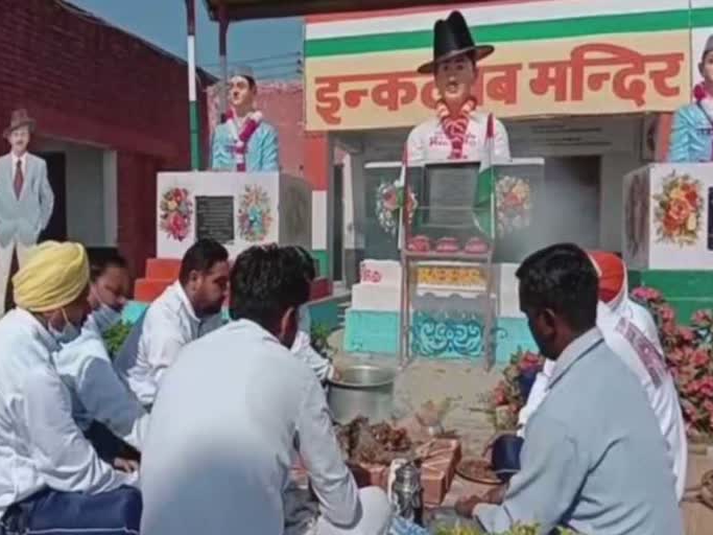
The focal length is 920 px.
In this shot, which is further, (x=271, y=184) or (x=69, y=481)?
(x=271, y=184)

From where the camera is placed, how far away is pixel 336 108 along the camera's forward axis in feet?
36.0

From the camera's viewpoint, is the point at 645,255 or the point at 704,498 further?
the point at 645,255

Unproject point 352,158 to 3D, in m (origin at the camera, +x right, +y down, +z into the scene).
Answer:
(-0.06, -1.46, 12.40)

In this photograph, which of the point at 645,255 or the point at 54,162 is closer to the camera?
the point at 645,255

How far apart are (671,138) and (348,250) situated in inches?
268

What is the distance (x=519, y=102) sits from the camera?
10421mm

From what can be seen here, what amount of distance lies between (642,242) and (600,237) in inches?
204

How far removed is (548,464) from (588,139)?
9886mm

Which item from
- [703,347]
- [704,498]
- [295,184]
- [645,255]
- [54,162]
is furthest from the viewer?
[54,162]

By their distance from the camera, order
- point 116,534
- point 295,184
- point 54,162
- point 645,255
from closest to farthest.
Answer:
point 116,534
point 645,255
point 295,184
point 54,162

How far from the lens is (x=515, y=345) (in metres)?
7.40

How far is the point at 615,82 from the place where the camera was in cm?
1008

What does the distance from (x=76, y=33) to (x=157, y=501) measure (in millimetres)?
9726

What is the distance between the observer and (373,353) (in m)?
7.81

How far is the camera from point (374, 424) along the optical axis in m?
4.01

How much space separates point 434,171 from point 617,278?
411 cm

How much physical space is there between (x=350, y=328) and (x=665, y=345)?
3697 mm

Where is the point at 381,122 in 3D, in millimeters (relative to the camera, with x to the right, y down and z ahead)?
(293, -1693, 10825)

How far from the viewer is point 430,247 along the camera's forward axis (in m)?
7.42

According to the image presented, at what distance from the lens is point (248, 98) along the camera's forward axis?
7553 millimetres

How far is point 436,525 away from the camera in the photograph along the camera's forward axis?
2800 millimetres

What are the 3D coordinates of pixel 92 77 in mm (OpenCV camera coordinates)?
(-3218, -2309, 11220)
